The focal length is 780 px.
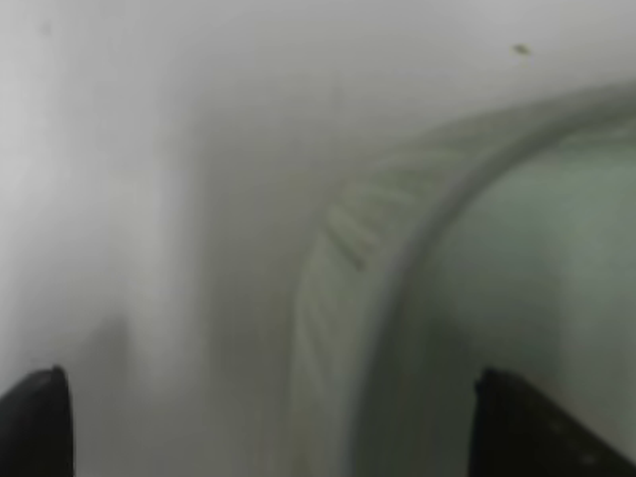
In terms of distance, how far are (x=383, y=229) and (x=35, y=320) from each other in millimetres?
73

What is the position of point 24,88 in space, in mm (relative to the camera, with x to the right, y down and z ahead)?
(-58, -30, 150)

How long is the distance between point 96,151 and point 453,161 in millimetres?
72

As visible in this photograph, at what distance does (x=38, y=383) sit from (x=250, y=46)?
81mm

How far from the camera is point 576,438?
0.324ft

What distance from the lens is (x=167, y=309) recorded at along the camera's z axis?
16.1 cm

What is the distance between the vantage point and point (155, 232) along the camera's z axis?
0.158 meters

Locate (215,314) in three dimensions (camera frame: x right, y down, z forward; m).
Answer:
(-0.022, 0.016, 0.163)

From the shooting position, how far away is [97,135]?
0.154m

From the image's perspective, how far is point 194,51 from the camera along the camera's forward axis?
155 millimetres

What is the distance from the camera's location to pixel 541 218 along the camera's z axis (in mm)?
162

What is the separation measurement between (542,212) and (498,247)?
0.037 ft

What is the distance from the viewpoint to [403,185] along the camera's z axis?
161mm

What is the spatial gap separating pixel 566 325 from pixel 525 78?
0.052 meters

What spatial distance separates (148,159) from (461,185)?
0.063 m

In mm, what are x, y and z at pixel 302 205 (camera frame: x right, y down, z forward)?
(-3, -7, 163)

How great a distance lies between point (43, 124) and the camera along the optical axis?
15.1 centimetres

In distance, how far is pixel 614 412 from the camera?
17.0 cm
